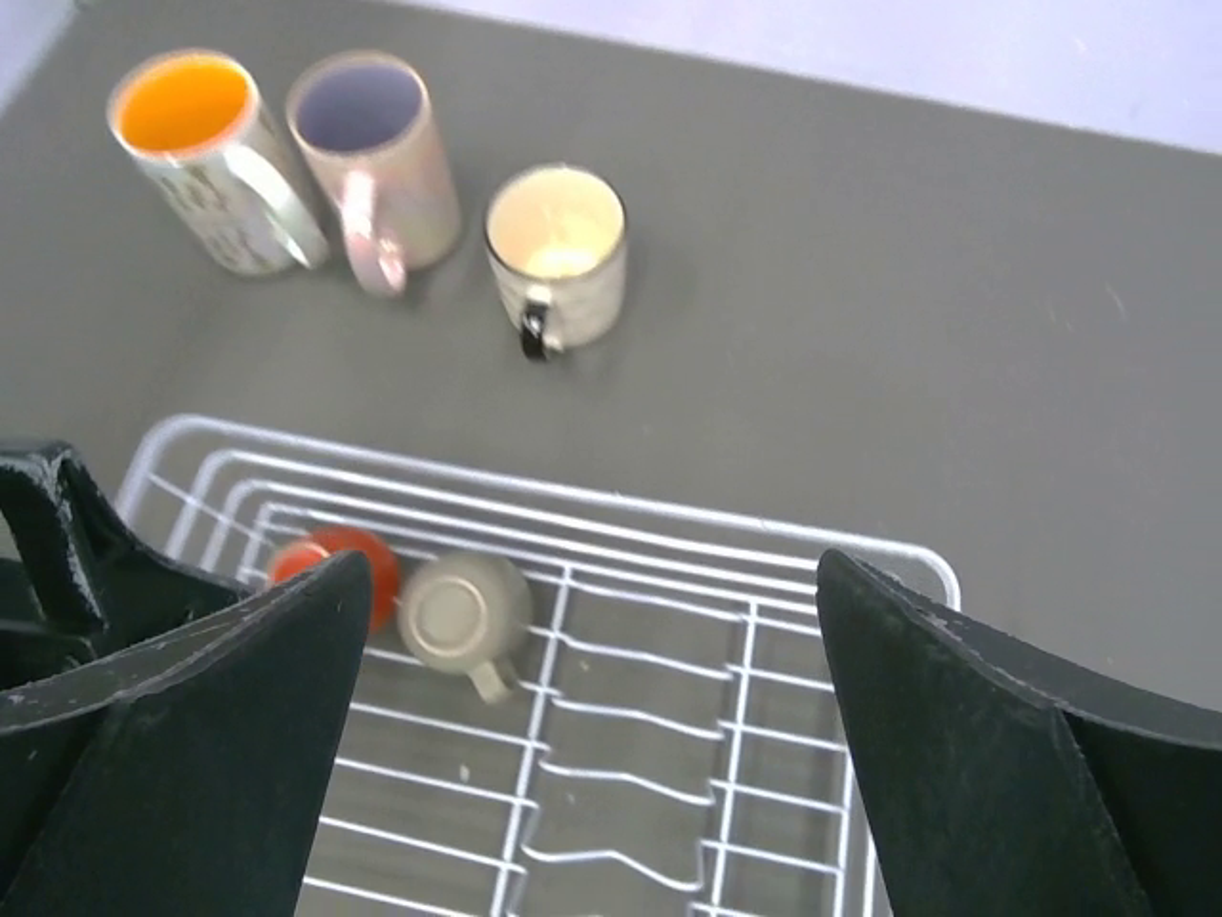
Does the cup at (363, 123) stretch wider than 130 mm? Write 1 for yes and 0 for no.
0

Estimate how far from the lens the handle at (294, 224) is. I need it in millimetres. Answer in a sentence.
It's 479 mm away.

